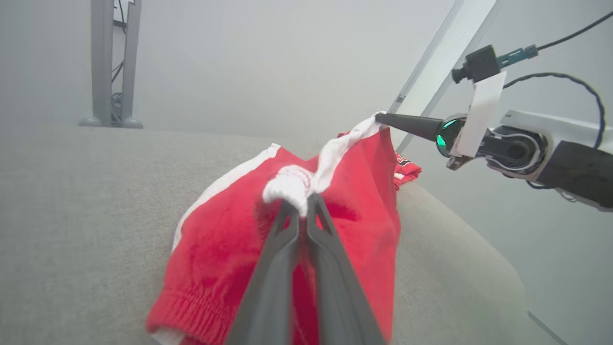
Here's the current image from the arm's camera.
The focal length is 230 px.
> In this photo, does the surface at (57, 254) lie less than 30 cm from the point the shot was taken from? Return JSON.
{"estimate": true}
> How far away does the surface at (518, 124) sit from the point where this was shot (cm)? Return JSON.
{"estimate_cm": 23.0}
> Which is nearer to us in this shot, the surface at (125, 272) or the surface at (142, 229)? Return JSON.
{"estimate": "surface at (125, 272)"}
